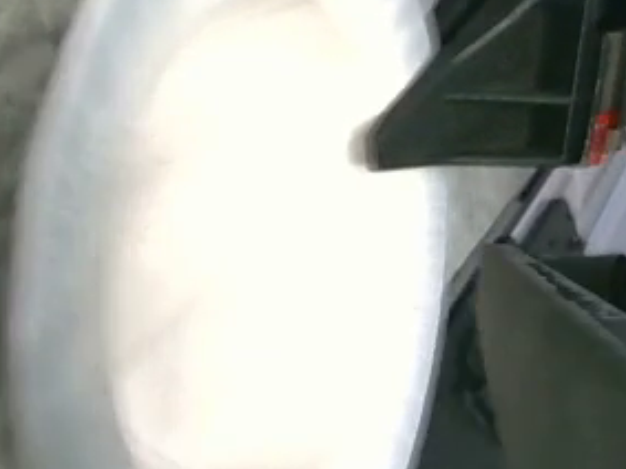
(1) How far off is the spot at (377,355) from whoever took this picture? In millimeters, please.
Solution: 278 mm
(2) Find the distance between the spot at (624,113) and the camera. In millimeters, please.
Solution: 300 mm
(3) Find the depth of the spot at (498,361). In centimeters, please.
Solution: 14.2 cm
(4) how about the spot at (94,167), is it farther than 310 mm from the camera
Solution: No
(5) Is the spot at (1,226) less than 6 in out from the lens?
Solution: No
